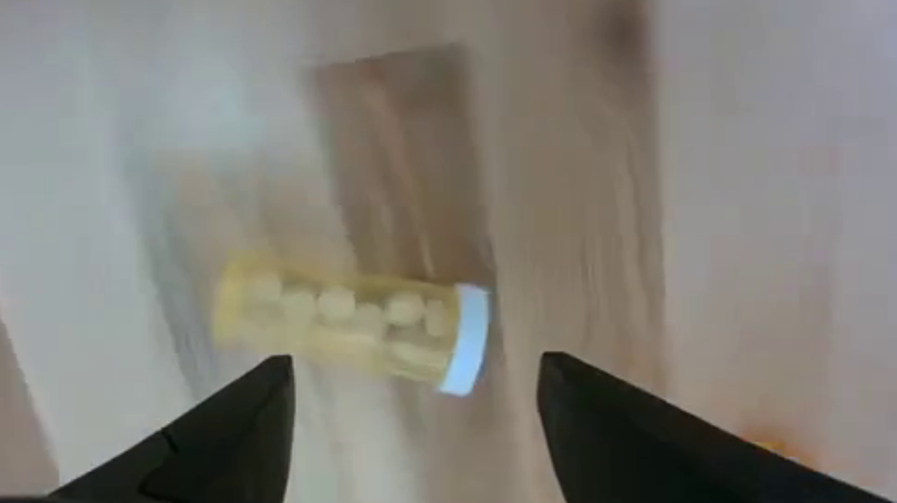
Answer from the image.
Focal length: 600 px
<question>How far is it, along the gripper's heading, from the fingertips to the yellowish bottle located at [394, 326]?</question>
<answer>4.7 cm.</answer>
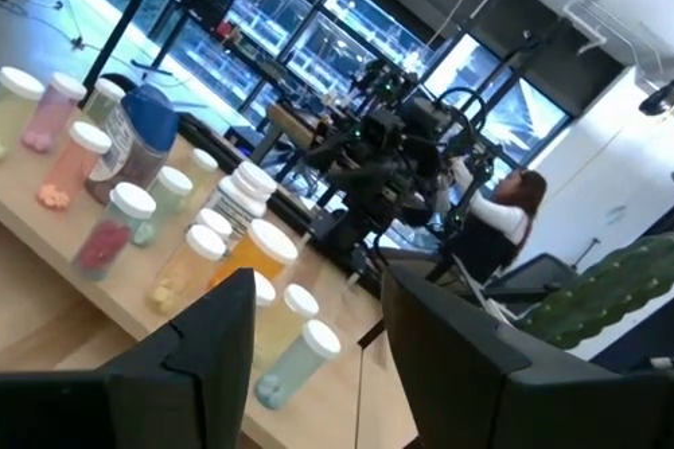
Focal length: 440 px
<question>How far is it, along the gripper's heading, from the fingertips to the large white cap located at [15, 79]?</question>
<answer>20.7 cm.</answer>
